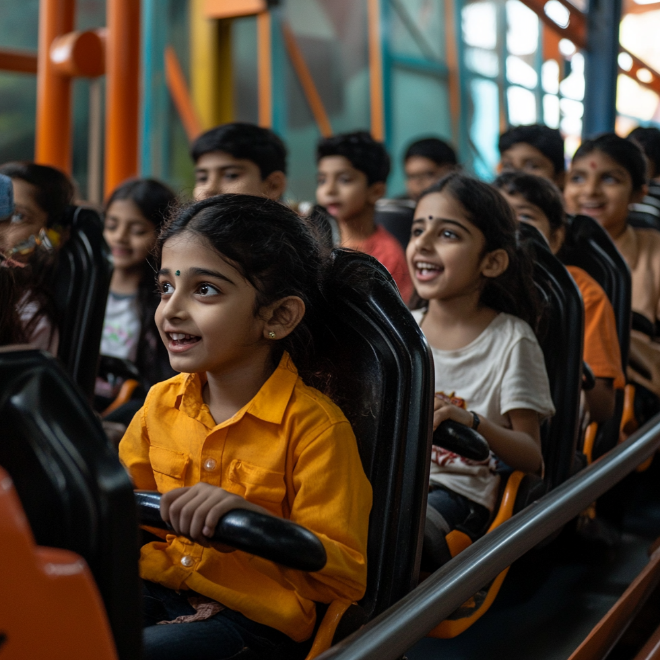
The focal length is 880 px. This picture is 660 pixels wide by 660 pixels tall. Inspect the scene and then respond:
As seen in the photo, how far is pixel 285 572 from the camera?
0.89 metres

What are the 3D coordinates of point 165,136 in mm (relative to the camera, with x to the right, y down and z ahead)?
(-717, -843, 3812)

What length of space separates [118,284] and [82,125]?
377cm

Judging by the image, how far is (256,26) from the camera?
19.8ft

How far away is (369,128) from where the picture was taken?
653 cm

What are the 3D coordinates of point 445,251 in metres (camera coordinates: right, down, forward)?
(0.18, -0.13, 1.40)

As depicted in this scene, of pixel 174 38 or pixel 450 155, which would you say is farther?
pixel 174 38

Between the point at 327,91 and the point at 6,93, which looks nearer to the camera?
the point at 6,93

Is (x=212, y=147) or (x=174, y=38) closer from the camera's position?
(x=212, y=147)

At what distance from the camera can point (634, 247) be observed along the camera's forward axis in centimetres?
229

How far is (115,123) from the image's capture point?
2.95 m

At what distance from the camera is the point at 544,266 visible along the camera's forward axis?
1476mm

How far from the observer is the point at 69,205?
1.76 m

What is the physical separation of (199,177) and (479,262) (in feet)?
3.47

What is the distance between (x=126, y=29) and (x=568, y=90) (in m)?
7.27

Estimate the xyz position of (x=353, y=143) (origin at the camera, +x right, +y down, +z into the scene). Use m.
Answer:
(0.07, -0.55, 2.61)

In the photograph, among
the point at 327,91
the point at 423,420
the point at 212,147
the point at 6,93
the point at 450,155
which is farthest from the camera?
the point at 327,91

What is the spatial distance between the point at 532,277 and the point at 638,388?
812 millimetres

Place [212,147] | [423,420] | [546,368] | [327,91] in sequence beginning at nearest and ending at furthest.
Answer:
1. [423,420]
2. [546,368]
3. [212,147]
4. [327,91]

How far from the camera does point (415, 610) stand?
2.66 ft

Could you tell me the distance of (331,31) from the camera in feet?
21.1

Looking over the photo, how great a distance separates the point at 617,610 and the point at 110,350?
128cm

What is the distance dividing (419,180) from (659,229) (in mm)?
950
